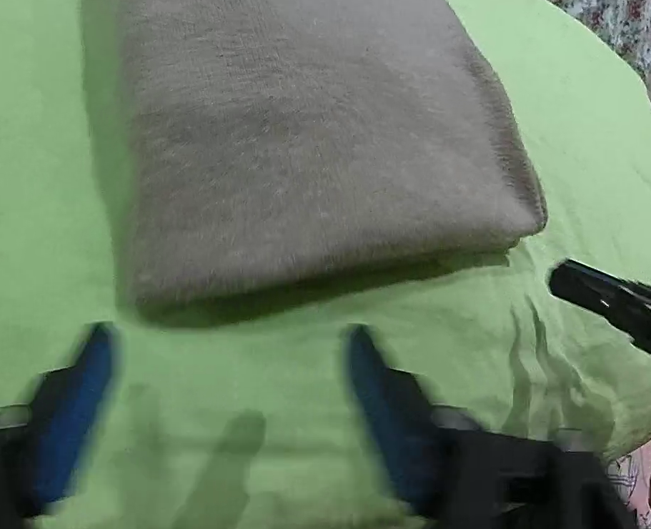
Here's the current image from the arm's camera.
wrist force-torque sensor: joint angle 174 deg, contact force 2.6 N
### Figure out whether the point at (161,502) or the point at (264,33) is nearer the camera.
The point at (161,502)

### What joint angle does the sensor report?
The reported joint angle is 174 degrees.

### Is the folded beige knit garment at pixel (295,123) out past 80 millimetres from the camera?
Yes

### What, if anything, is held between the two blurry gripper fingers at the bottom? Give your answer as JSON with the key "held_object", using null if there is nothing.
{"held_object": null}

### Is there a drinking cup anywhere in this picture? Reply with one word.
No

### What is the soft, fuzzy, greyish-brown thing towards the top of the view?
It is a folded piece of plush fabric, like a blanket or towel.

### I need the actual distance from the point at (552,340) to the folded beige knit garment at pixel (295,123), not the on-screen one. (in millimeters)
230 millimetres

